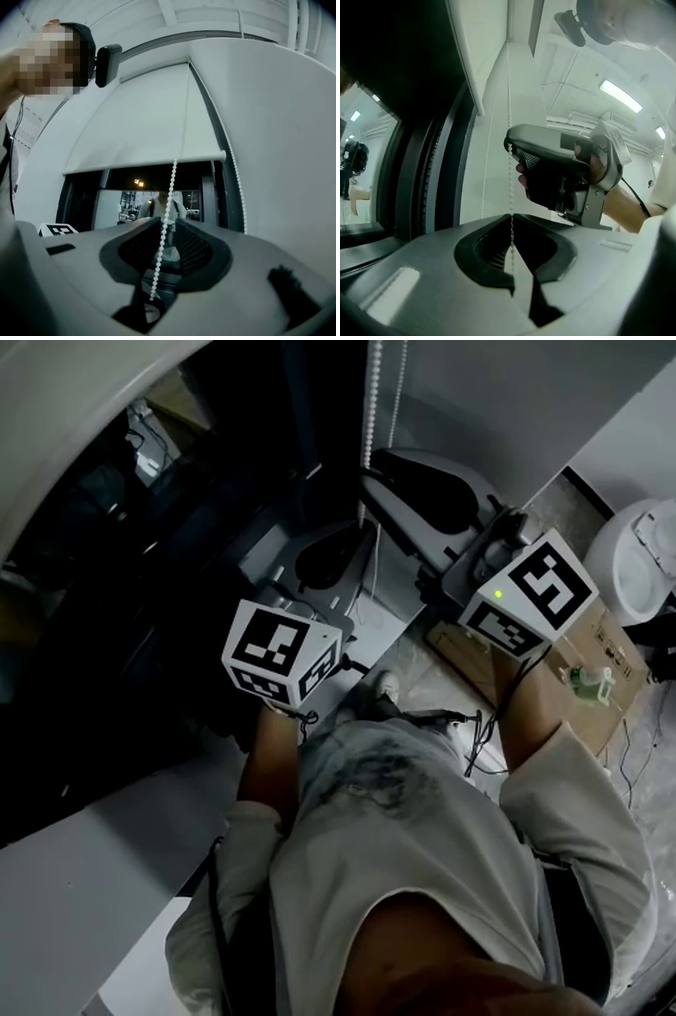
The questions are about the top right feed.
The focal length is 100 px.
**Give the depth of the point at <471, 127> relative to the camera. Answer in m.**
Approximately 0.265 metres

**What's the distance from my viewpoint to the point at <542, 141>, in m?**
Approximately 0.101 metres

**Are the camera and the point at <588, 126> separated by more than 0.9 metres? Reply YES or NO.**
YES

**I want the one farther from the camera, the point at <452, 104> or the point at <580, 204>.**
The point at <452, 104>

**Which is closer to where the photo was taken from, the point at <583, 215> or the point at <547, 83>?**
The point at <583, 215>

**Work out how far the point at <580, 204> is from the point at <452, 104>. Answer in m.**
Approximately 0.325 metres

